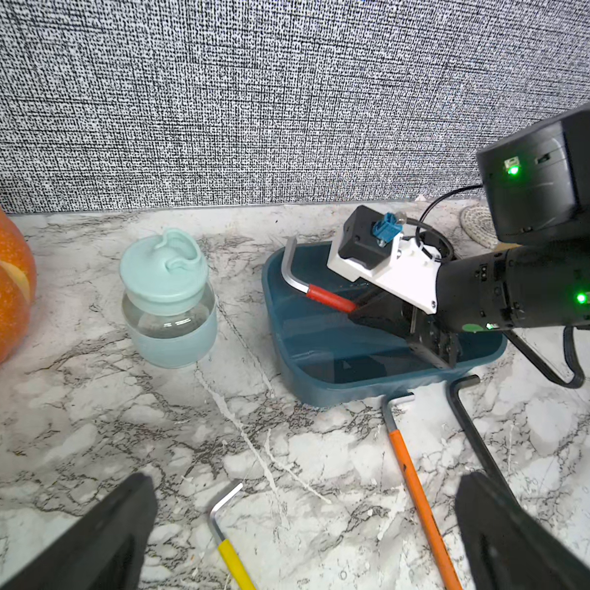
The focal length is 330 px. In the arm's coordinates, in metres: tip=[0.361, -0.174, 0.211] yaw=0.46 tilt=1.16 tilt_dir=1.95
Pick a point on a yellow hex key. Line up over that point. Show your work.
Yellow hex key: at (236, 566)
Where the gripper would land: (252, 550)
Offset right in the picture ≈ -0.011 m
Offset up in the picture ≈ -0.009 m
Picture right, in the arm's axes = (cos(yaw), sin(yaw)) = (cos(0.46), sin(0.46)) = (0.896, 0.444)
Picture up, in the arm's axes = (-sin(yaw), cos(yaw)) = (-0.444, 0.896)
Move = offset right * picture right + offset up * picture up = -0.011 * (0.896, 0.444) + (-0.009) * (-0.444, 0.896) = (-0.006, -0.013) m
New position = tip + move = (0.361, -0.174) + (-0.006, -0.013) = (0.355, -0.187) m
Length of the move = sqrt((-0.006)^2 + (-0.013)^2) = 0.014 m
Already lined up (within 0.02 m)? 0.014 < 0.02, so yes
